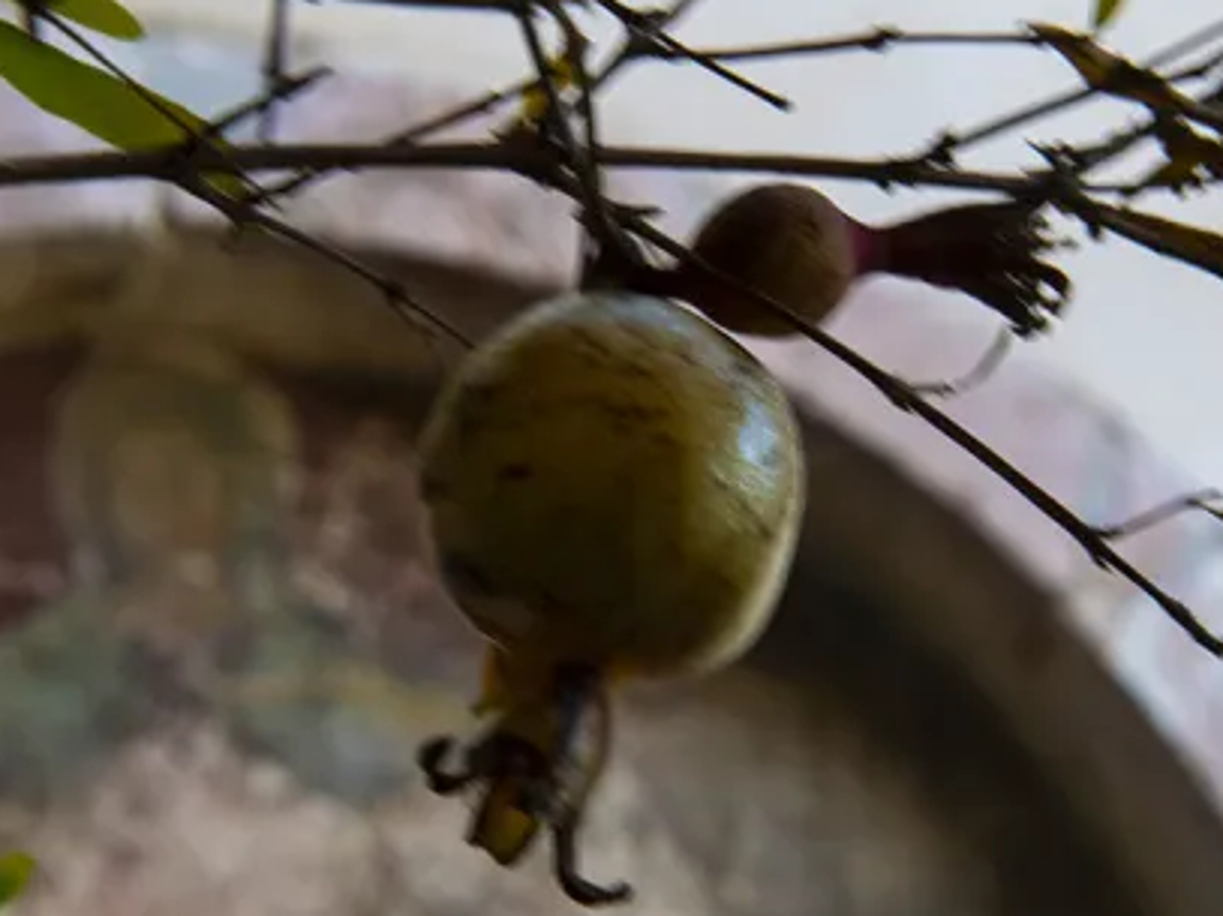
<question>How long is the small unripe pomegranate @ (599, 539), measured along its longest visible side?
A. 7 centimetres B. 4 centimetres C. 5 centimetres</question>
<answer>A</answer>
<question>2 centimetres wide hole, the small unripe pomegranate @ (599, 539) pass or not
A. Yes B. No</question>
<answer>B</answer>
